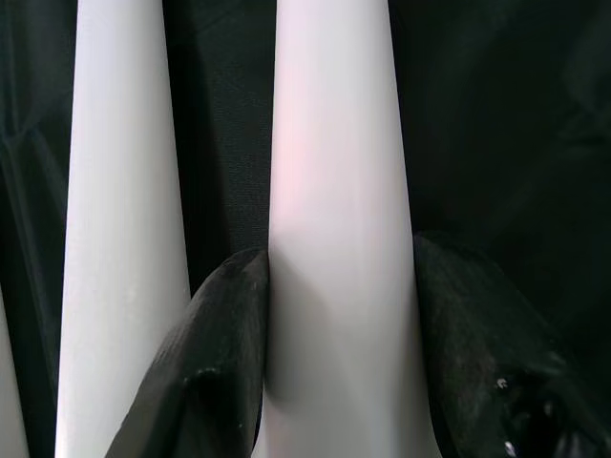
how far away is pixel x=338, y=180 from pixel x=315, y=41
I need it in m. 0.041 m
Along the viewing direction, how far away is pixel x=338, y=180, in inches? 3.5 in
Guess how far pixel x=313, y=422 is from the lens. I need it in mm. 75 mm
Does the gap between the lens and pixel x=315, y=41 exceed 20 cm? no
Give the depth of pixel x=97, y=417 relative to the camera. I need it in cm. 8.4 cm
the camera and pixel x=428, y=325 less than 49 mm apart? no
